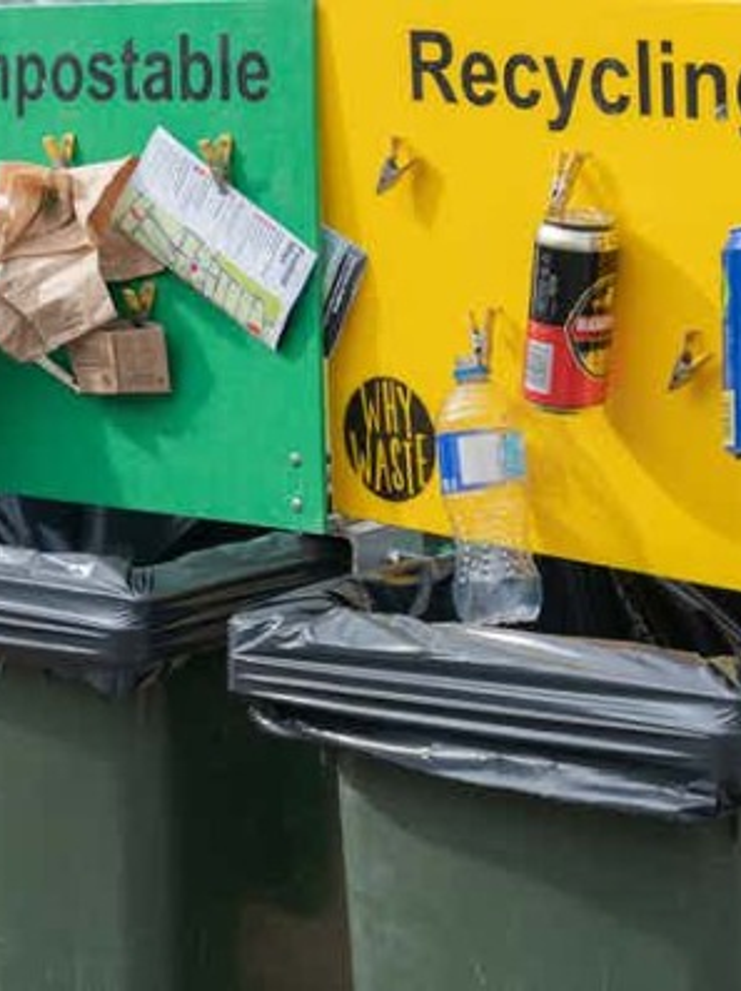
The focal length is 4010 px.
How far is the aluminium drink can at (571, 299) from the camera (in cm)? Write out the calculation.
Edge pixels: (579, 213), (562, 412)
Real span: about 22.1 cm
Span in the image = sqrt((579 - 562)^2 + (412 - 213)^2) = 200 px
Distance = focal length * real span / span in the image = 4010 * 22.1 / 200 = 443.1 cm
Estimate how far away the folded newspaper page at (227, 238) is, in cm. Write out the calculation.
Edge pixels: (132, 170), (297, 303)
Real span: about 27.3 cm
Span in the image = sqrt((297 - 132)^2 + (303 - 170)^2) = 212 px
Distance = focal length * real span / span in the image = 4010 * 27.3 / 212 = 516.4 cm
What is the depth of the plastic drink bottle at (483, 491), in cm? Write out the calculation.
Edge pixels: (468, 358), (501, 626)
Real span: about 31.6 cm
Span in the image = sqrt((501 - 468)^2 + (626 - 358)^2) = 270 px
Distance = focal length * real span / span in the image = 4010 * 31.6 / 270 = 469.3 cm
